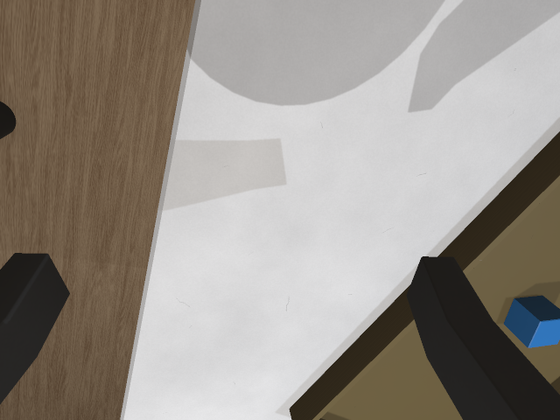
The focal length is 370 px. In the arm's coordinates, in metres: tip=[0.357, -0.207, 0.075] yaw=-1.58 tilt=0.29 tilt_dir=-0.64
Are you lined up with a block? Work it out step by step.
Block: pixel (534, 321)
Where the gripper would land: (225, 195)
Offset right in the picture ≈ 0.173 m
Offset up in the picture ≈ -0.081 m
Picture right, in the arm's axes = (cos(yaw), sin(yaw)) = (cos(-1.58), sin(-1.58)) = (-0.009, -1.000)
Picture up, in the arm's axes = (-sin(yaw), cos(yaw)) = (1.000, -0.009)
Move = offset right · picture right + offset up · picture up = 0.173 · (-0.009, -1.000) + (-0.081) · (1.000, -0.009) = (-0.083, -0.172) m
New position = tip + move = (0.357, -0.207) + (-0.083, -0.172) = (0.274, -0.379) m
Length of the move = √((-0.083)² + (-0.172)²) = 0.191 m
Lined up (within 0.02 m)? 0.191 ≥ 0.02, so no
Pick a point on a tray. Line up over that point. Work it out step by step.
Tray: pixel (493, 282)
Where the gripper would land: (225, 195)
Offset right in the picture ≈ 0.155 m
Offset up in the picture ≈ -0.065 m
Picture right, in the arm's axes = (cos(yaw), sin(yaw)) = (cos(-1.58), sin(-1.58)) = (-0.009, -1.000)
Picture up, in the arm's axes = (-sin(yaw), cos(yaw)) = (1.000, -0.009)
Move = offset right · picture right + offset up · picture up = 0.155 · (-0.009, -1.000) + (-0.065) · (1.000, -0.009) = (-0.066, -0.154) m
New position = tip + move = (0.357, -0.207) + (-0.066, -0.154) = (0.291, -0.361) m
Length of the move = √((-0.066)² + (-0.154)²) = 0.168 m
Lined up before the move (within 0.02 m)? 0.168 ≥ 0.02, so no
